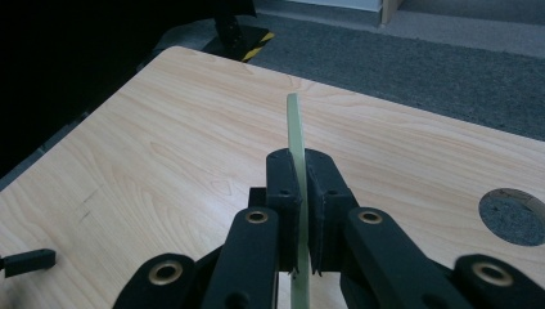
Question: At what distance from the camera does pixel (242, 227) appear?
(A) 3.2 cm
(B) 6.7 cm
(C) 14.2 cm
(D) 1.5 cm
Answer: B

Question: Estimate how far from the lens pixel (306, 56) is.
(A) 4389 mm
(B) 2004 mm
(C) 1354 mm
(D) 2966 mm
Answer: C

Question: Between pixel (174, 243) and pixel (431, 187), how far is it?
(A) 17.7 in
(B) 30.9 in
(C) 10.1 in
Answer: C

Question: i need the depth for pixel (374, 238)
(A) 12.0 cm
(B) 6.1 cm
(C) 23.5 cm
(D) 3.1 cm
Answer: B

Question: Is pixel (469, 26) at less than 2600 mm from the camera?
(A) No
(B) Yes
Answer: B

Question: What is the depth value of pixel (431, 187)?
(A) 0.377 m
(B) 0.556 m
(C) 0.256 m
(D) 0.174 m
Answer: C

